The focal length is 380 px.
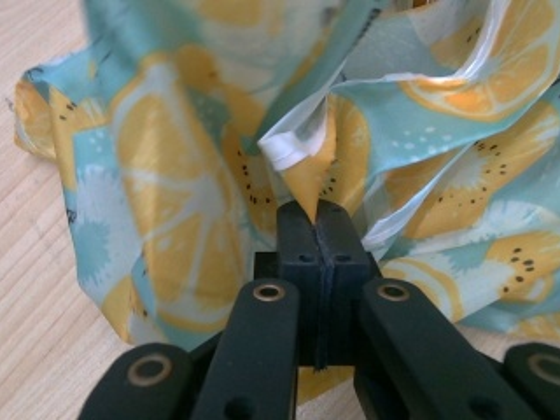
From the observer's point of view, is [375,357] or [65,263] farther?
[65,263]

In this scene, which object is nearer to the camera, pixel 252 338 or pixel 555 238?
pixel 252 338

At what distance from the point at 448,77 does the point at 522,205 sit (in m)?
0.050

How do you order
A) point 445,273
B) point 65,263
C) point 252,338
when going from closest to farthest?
1. point 252,338
2. point 445,273
3. point 65,263

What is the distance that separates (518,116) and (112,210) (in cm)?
10.7

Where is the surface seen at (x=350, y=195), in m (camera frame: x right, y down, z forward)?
(0.020, -0.004, 0.108)

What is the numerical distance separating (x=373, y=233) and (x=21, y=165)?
15.6 cm

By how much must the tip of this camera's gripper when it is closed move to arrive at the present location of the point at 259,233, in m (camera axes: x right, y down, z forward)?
(-0.013, 0.001, 0.004)

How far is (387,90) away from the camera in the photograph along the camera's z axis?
109mm

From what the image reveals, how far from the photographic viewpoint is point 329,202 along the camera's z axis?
0.360 feet

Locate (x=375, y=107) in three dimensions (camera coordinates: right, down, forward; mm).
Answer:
(27, -29, 108)

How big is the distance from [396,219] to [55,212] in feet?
0.442

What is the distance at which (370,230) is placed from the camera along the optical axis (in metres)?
0.111

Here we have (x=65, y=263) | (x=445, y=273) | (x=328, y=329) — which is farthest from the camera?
(x=65, y=263)

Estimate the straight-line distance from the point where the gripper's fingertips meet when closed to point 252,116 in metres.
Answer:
0.038

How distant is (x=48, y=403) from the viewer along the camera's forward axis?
5.11 inches

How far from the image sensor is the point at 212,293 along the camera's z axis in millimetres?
98

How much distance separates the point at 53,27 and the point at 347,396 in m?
0.216

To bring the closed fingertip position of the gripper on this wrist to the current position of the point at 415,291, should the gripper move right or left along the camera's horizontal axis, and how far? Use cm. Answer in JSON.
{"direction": "right", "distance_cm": 1.9}

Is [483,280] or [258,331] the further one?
[483,280]

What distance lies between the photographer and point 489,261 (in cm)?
10.0

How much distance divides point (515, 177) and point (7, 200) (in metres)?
0.197

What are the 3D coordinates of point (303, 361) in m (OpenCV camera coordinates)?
(0.005, 0.033, 0.083)

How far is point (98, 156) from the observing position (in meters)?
0.117

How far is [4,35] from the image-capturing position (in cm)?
19.6

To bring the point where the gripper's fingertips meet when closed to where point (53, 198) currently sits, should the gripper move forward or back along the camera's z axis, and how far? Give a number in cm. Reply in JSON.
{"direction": "forward", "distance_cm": 4.4}

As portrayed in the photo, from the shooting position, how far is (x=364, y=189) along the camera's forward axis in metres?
0.108
